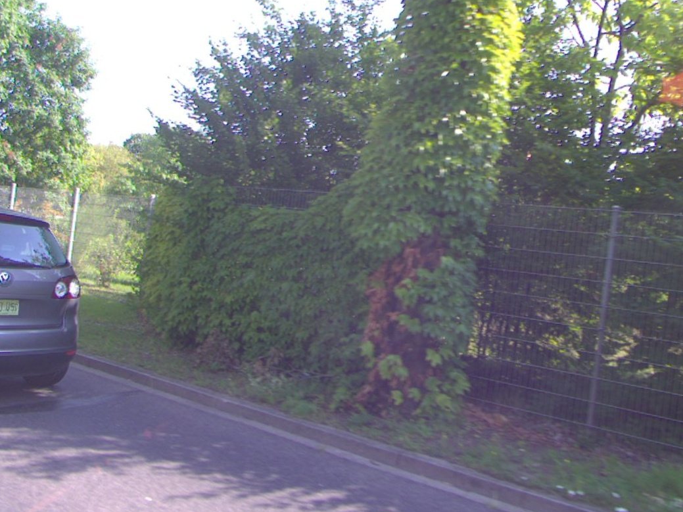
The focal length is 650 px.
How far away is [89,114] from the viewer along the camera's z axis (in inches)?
806

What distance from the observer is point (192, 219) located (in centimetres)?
827

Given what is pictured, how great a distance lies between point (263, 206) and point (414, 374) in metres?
3.11

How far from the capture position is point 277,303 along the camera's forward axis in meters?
7.43

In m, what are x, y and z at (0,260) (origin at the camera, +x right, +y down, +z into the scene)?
(-2.58, 0.04, 5.21)

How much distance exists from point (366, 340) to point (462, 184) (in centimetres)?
157

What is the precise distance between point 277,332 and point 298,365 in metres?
0.49

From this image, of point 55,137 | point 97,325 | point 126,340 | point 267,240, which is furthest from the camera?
point 55,137

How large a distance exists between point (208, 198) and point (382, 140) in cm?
325

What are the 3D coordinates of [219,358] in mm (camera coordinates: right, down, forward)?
(-1346, 1103, 7360)

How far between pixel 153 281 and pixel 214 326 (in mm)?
2774

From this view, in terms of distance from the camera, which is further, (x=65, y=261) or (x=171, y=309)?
(x=171, y=309)

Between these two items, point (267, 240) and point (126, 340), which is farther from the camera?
point (126, 340)

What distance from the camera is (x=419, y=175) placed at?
18.0 feet

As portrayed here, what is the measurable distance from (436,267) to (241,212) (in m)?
3.25

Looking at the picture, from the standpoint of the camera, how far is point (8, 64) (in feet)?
64.3

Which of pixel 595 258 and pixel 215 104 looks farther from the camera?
pixel 215 104

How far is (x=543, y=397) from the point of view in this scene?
7.38 m

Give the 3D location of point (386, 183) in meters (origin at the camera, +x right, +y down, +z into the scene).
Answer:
(0.38, -0.58, 5.40)

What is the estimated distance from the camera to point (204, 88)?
907 centimetres

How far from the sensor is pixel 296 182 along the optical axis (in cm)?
925

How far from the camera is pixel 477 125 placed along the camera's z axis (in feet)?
20.8

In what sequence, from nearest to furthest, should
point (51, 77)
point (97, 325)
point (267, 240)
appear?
point (97, 325), point (267, 240), point (51, 77)
